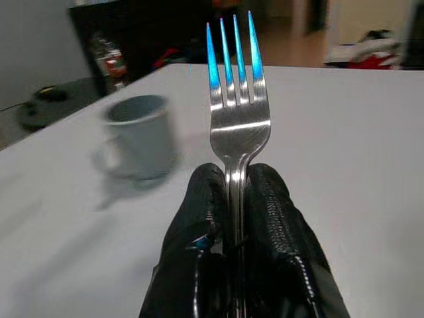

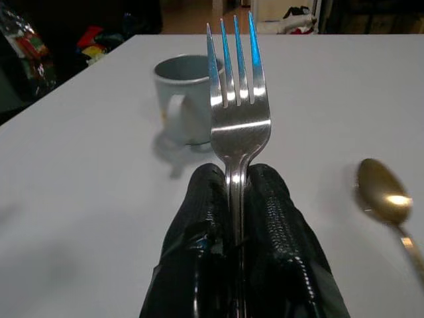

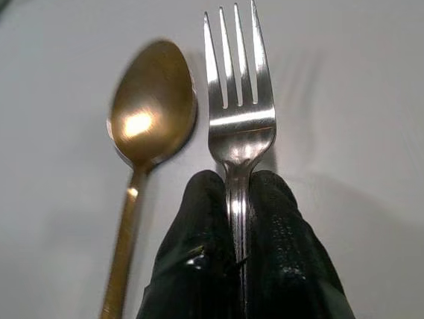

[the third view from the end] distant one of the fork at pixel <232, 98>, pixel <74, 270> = Pixel <74, 270>.
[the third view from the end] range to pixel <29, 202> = 13 in.
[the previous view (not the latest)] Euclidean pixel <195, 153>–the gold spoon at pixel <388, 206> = 7 in.
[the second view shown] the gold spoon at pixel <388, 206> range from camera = 8 in.
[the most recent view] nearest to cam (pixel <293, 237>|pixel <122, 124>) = Pixel <293, 237>.
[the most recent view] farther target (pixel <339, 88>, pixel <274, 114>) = Pixel <339, 88>.
